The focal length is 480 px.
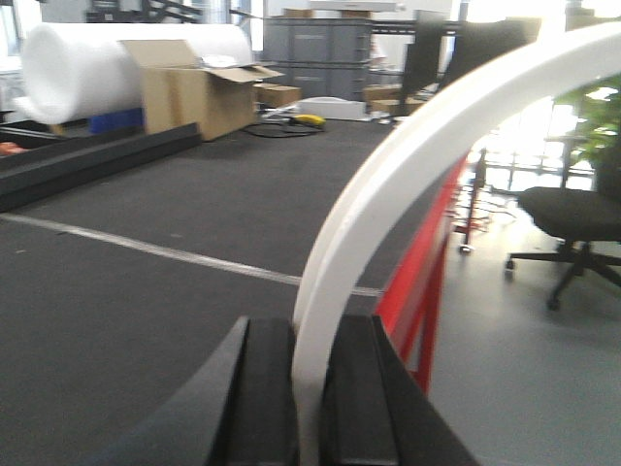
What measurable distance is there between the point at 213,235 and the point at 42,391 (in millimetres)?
417

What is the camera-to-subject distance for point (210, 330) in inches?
24.98

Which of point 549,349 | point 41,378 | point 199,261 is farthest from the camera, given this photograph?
point 549,349

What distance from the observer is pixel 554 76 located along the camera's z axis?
8.6cm

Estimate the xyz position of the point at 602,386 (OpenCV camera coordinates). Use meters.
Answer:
(1.651, 0.967, 2.657)

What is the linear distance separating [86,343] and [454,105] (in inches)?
25.84

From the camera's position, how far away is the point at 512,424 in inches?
95.36

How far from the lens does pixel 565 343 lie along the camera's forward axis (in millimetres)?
3015

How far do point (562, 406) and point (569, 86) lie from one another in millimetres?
2970

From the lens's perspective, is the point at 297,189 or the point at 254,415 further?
the point at 297,189

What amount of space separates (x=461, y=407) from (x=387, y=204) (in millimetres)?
2769

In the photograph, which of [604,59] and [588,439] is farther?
[588,439]

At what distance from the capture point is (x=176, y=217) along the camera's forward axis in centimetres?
95.0

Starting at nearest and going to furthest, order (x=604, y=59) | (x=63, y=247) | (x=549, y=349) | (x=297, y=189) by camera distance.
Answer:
(x=604, y=59)
(x=63, y=247)
(x=297, y=189)
(x=549, y=349)

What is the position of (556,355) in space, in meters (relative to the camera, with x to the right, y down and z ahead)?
(1.528, 0.868, 2.905)

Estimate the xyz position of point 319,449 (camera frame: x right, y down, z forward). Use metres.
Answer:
(0.003, 0.043, 0.087)

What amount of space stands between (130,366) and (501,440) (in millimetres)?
2279

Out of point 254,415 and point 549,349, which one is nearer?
point 254,415

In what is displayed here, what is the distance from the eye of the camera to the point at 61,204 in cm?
99.6

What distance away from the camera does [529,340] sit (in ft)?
9.970

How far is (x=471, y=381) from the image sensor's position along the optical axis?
2.709 m

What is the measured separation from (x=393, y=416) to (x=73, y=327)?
0.685 meters

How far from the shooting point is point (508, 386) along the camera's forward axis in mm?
2667
